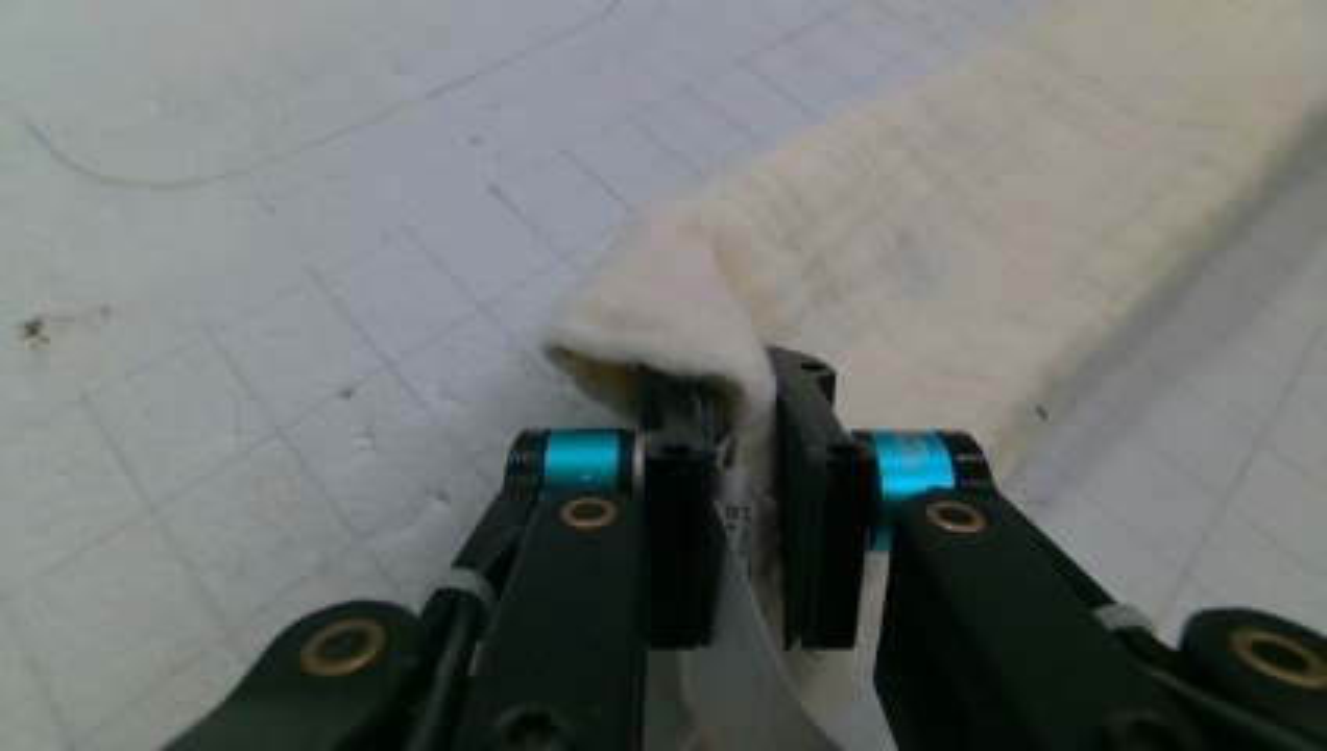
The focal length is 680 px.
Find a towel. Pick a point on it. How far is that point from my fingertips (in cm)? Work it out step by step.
Where the fingertips would meet: at (725, 413), depth ~ 11.2 cm
Towel: at (965, 236), depth ~ 13.3 cm
Ahead = object depth - fingertip depth = 13.3 - 11.2 = 2.1 cm
Right of the fingertips ~ 4.9 cm
Down from the fingertips ~ -3.4 cm
Distance = sqrt(ahead**2 + right**2 + down**2) = sqrt(2.1**2 + 4.9**2 + (-3.4)**2) = 6.3 cm
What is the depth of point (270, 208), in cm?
13.2
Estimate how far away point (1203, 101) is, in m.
0.16
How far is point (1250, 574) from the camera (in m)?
0.12
